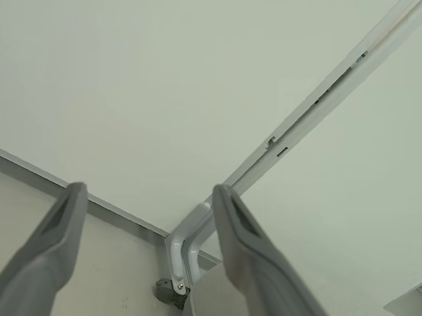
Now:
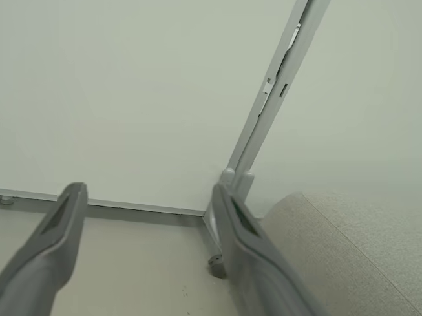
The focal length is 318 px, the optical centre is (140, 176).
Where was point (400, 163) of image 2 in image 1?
[352, 254]
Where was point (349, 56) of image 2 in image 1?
[348, 145]
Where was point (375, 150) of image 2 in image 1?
[336, 235]
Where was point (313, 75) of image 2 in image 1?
[312, 149]
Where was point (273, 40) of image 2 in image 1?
[291, 104]
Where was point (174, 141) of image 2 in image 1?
[168, 160]
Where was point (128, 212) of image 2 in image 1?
[97, 208]
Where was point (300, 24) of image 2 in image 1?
[319, 100]
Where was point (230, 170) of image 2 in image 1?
[207, 205]
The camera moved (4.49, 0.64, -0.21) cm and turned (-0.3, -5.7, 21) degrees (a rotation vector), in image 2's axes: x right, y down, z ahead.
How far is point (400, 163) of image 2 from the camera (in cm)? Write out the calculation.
Match in image 1: (352, 254)
Lens distortion: too large to triangulate
Estimated depth ≈ 101.0 cm
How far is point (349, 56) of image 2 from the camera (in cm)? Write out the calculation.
Match in image 1: (348, 145)
Lens distortion: small
Without the rotation = (348, 145) rotated by (0.3, 5.7, -21) degrees = (368, 57)
Parallax in x = 368 − 349 = 19 px
Pixels from centre = 368 − 140 = 228 px
Depth = (focal length × move right − pixels from centre × move ahead) / parallax = (318 × 4.49 − 228 × (-0.21)) / 19 = (1427.82 − (-47.88)) / 19 = 1475.7 / 19 = 77.7 cm
